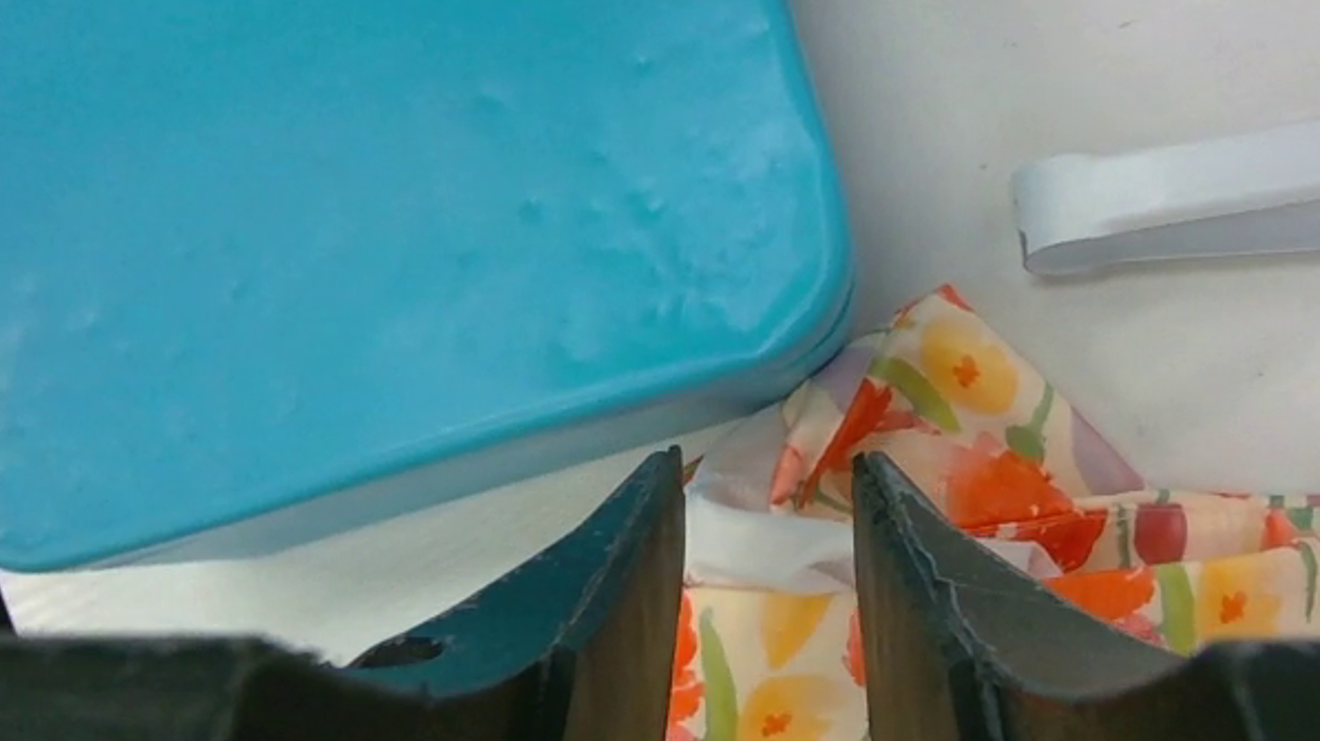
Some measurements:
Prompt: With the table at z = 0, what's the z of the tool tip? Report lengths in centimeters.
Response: The drop is 8.8 centimetres.

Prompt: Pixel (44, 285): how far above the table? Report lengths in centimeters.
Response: It's 6.8 centimetres up.

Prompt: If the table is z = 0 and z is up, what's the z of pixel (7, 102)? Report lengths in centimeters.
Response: It's 6.6 centimetres up.

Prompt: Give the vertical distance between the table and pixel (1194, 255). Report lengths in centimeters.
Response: Its height is 0.0 centimetres.

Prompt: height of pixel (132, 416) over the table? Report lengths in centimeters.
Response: It's 6.8 centimetres up.

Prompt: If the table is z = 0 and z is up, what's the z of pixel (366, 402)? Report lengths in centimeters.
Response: It's 7.0 centimetres up.

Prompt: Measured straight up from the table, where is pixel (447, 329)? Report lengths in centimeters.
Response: Its height is 7.0 centimetres.

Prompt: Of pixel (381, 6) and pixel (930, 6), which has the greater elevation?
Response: Pixel (381, 6) is higher.

